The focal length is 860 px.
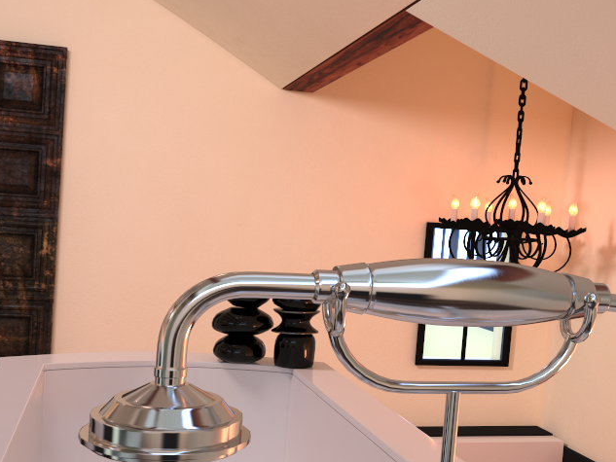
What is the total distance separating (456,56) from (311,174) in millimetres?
835

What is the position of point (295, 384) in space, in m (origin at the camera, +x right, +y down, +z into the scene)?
(-0.03, 0.38, 2.11)

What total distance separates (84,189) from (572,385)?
2.22m

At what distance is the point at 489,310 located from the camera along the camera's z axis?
39cm

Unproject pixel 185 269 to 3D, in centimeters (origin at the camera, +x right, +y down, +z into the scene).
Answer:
(-50, 16, 353)

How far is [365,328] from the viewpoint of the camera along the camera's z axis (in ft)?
12.2

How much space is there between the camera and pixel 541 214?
10.5 ft

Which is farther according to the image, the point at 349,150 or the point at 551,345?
the point at 551,345

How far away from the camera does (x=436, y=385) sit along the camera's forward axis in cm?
40

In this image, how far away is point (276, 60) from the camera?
325 cm

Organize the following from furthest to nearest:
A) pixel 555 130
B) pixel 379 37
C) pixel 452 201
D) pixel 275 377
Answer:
1. pixel 555 130
2. pixel 452 201
3. pixel 379 37
4. pixel 275 377

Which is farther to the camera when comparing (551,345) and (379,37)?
(551,345)

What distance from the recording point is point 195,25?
3.49m

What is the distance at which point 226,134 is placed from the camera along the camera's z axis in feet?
11.7

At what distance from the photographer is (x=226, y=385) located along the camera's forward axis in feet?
7.10

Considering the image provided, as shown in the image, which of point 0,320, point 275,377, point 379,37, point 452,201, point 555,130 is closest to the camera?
point 275,377

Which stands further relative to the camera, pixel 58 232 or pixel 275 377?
pixel 58 232

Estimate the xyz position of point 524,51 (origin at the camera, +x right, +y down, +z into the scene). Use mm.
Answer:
(441, -367, 1757)

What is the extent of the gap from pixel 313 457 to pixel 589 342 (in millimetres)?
2093

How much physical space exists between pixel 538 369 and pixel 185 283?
1668 mm

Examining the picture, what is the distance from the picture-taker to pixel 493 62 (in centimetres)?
382

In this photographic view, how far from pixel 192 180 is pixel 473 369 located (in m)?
1.50

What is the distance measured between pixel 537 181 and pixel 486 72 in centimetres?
54
